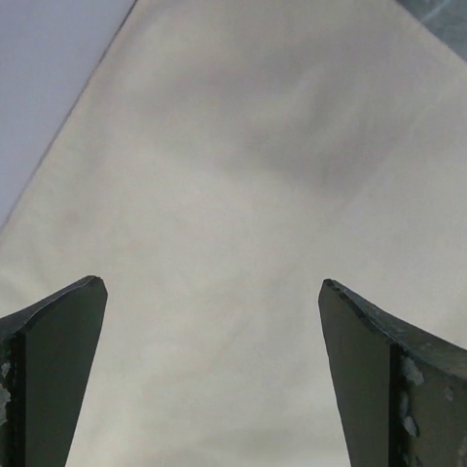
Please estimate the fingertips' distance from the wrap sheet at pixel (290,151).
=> about 144 mm
